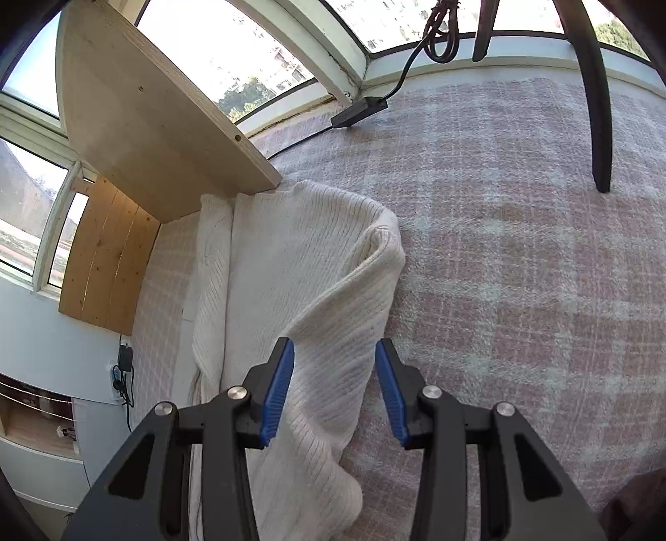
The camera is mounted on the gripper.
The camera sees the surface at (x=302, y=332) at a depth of 15 centimeters.
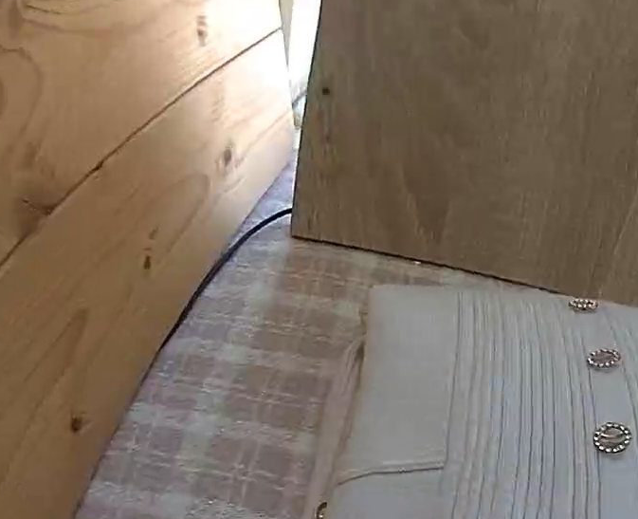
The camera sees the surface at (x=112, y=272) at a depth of 23 centimeters.
